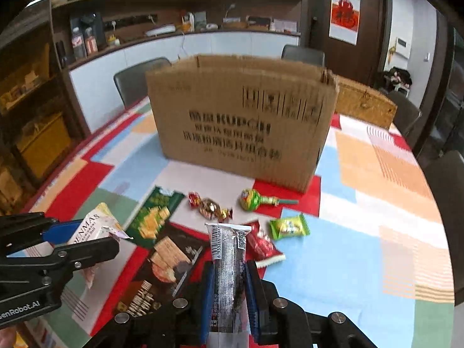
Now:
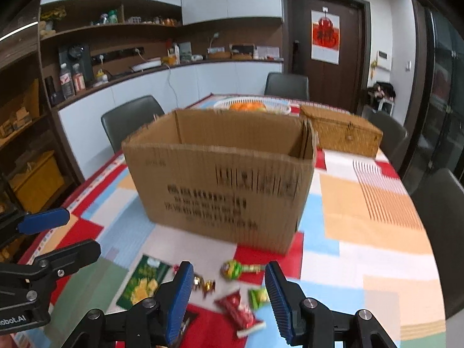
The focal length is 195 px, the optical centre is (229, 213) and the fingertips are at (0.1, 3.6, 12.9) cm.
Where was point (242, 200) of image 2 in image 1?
[266, 125]
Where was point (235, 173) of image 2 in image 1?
[262, 94]
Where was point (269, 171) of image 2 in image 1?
[295, 94]
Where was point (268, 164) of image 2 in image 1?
[296, 86]
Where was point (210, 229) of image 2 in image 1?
[228, 161]
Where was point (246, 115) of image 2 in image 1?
[268, 61]
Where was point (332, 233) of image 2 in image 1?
[349, 181]
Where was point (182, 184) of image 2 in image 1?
[206, 109]
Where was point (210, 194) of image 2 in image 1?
[234, 119]
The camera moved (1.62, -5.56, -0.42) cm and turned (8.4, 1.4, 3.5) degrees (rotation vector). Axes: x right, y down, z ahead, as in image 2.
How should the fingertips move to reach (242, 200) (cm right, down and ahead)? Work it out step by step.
In image 1: (266, 125)
Lens distortion: too large to triangulate
Depth by eye: about 21.0 cm
Right of the camera = (x - centre x) * depth / focal length = (242 - 229) * 21.0 / 195 = 1.4 cm
Down from the camera = (y - centre y) * depth / focal length = (200 - 213) * 21.0 / 195 = -1.4 cm
From the fingertips = (right, down, depth) - fingertips = (1.4, -1.4, 21.0) - (0.1, 3.6, 12.9) = (1.3, -5.0, 8.1) cm
Between the fingers? no
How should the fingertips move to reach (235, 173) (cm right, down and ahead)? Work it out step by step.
In image 1: (262, 94)
Lens distortion: too large to triangulate
Depth by eye: about 18.6 cm
Right of the camera: about 0.7 cm
Down from the camera: about -3.9 cm
From the fingertips = (right, down, depth) - fingertips = (0.7, -3.9, 18.6) - (0.1, 3.6, 12.9) = (0.6, -7.5, 5.7) cm
Between the fingers? no
